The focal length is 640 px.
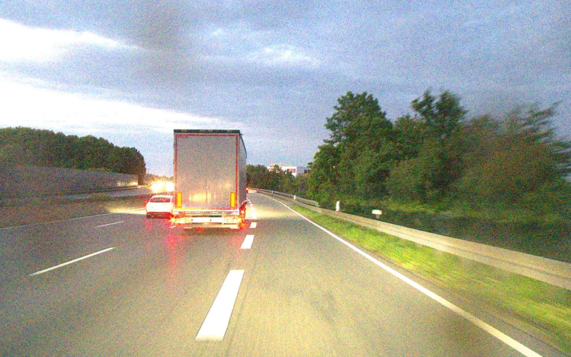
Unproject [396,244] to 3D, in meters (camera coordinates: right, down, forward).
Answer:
(3.06, 1.74, 17.60)

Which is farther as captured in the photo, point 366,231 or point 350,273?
point 366,231

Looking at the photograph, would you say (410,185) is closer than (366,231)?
No

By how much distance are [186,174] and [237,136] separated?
7.48 ft

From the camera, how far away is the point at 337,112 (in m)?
55.3

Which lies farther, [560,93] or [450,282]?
[560,93]

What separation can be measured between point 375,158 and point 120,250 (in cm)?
3140

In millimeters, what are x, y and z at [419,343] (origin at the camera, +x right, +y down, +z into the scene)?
(1404, 1648, 6676)

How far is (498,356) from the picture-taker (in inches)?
240

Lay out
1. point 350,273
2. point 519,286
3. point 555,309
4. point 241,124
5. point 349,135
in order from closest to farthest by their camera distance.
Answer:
point 555,309 → point 519,286 → point 350,273 → point 241,124 → point 349,135

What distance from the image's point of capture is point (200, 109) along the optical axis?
2362 centimetres

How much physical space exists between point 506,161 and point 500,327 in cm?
1266

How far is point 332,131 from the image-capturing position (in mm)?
57814

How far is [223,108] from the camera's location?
2386 cm

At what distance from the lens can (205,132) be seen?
2369cm

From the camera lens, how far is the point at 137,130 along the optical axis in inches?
920

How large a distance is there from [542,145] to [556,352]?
45.1 feet

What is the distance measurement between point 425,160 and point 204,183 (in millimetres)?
11724

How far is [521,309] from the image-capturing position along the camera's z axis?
27.5 feet

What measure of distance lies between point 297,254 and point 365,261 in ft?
8.08

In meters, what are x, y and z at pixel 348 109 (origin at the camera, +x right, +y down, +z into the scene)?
(5.53, -5.69, 55.84)

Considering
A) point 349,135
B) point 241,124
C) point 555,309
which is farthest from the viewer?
point 349,135

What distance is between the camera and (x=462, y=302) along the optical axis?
9.28 metres
